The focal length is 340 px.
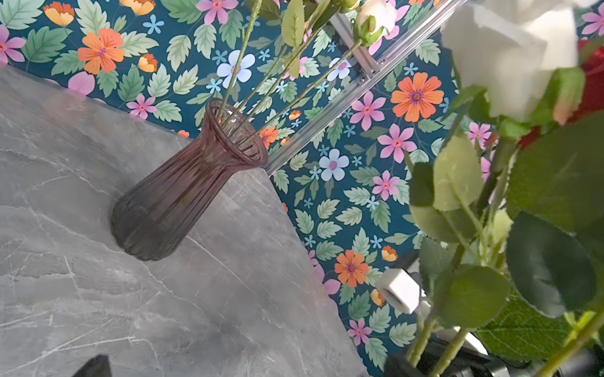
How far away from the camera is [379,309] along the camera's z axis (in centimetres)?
88.9

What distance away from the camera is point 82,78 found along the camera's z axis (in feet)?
1.725

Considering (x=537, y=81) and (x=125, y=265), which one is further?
(x=125, y=265)

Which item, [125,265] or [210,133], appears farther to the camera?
[125,265]

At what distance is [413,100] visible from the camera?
926 mm

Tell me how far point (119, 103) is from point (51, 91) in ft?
0.455

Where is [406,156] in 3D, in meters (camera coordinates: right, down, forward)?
(0.261, -0.077, 0.913)

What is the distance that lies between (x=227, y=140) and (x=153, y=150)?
1.026 feet

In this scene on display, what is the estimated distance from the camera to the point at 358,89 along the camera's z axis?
0.987 meters

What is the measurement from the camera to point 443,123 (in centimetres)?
87.9

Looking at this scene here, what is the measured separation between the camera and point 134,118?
617 mm

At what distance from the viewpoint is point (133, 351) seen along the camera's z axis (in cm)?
36.0

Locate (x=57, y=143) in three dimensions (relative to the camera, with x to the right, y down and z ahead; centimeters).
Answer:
(-34.7, -6.0, 42.9)

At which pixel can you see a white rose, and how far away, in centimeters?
(517, 36), 14.4 centimeters

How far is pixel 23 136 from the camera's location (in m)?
0.387

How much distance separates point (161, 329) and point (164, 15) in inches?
18.12

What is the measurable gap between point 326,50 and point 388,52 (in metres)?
0.221

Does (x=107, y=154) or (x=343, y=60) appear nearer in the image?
(x=107, y=154)
